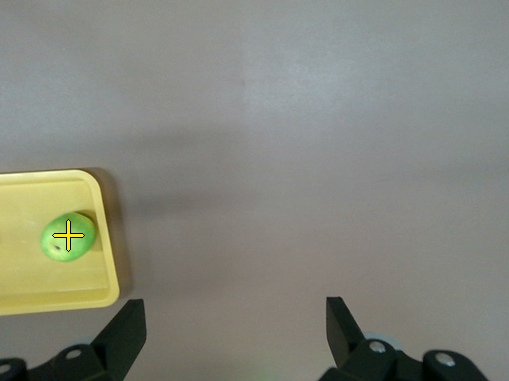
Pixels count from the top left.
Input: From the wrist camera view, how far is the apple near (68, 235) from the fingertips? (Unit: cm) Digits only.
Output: 44.2
